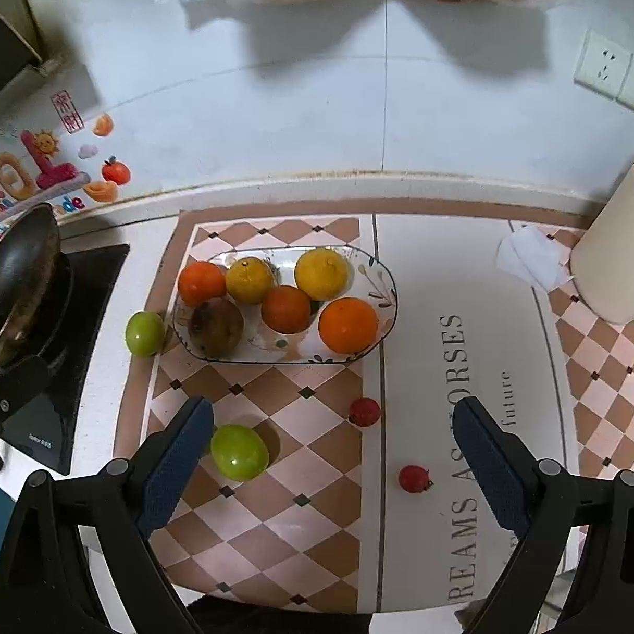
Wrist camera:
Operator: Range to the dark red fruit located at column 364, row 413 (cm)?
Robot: 31.4 centimeters from the camera.
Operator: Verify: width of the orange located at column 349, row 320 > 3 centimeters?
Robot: Yes
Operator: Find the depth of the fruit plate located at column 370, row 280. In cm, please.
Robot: The depth is 40.1 centimeters.
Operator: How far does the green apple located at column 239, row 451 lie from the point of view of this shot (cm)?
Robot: The green apple located at column 239, row 451 sits about 27.8 centimeters away.
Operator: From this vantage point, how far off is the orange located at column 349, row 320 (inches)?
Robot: 12.9 inches from the camera.
